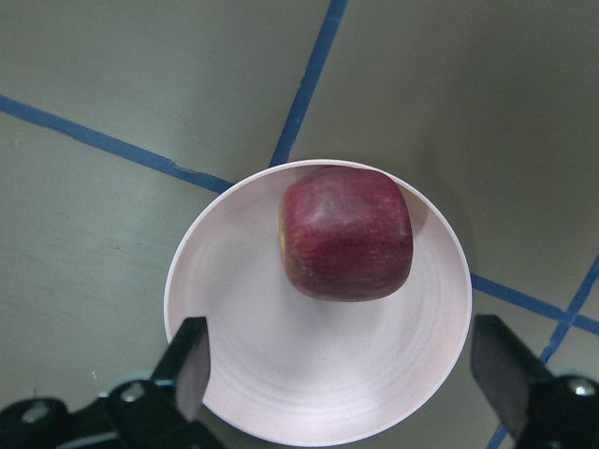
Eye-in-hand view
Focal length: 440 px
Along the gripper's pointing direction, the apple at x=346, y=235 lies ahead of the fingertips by 62 millimeters.
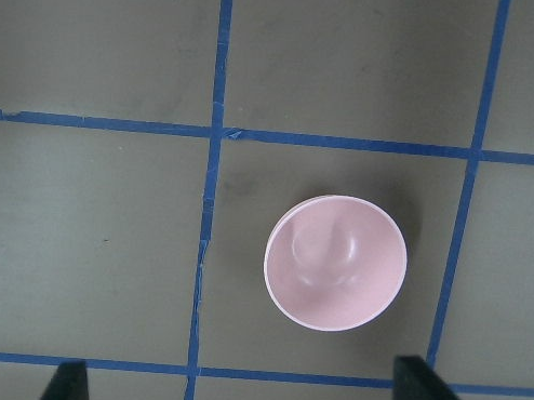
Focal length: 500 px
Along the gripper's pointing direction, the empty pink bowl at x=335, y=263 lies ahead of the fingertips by 306 millimeters.
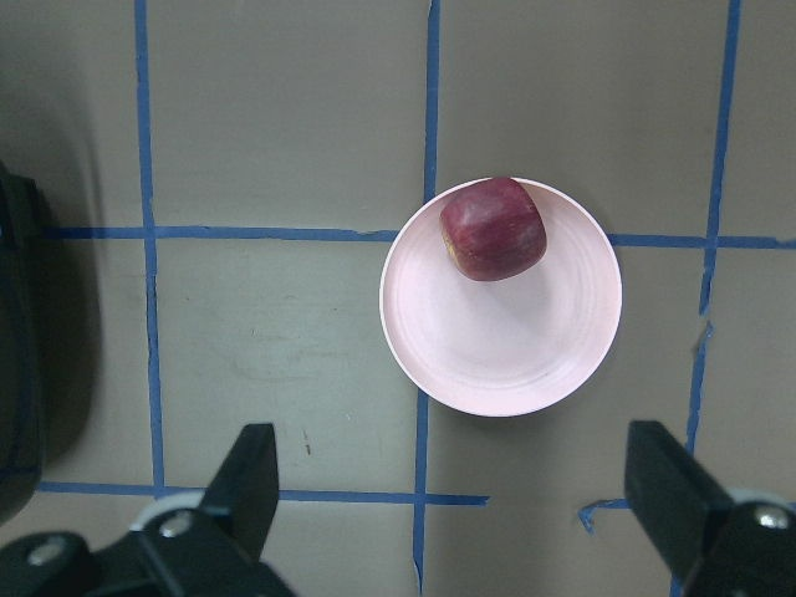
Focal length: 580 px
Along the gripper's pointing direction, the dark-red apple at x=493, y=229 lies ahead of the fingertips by 270 millimeters.
